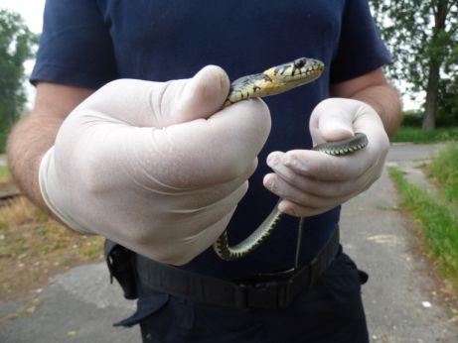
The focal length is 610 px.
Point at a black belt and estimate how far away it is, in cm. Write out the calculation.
Pixel: (235, 289)
Endpoints: (148, 285), (319, 276)
Span in pixels = √((319 - 148)² + (285 - 276)²) = 171 px
Physical span ≈ 25.4 cm
Depth = focal length × physical span / span in pixels = 610 × 25.4 / 171 = 90.6 cm
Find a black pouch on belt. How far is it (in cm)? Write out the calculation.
Pixel: (121, 268)
Endpoints: (109, 240), (134, 298)
Span in pixels = √((134 - 109)² + (298 - 240)²) = 63 px
Physical span ≈ 10.1 cm
Depth = focal length × physical span / span in pixels = 610 × 10.1 / 63 = 97.8 cm
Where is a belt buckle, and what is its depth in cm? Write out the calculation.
Pixel: (264, 295)
Endpoints: (235, 298), (290, 292)
Span in pixels = √((290 - 235)² + (298 - 292)²) = 55 px
Physical span ≈ 8.1 cm
Depth = focal length × physical span / span in pixels = 610 × 8.1 / 55 = 89.8 cm
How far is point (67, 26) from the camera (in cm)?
92.0
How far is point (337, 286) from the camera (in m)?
0.983
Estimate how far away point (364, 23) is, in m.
1.032
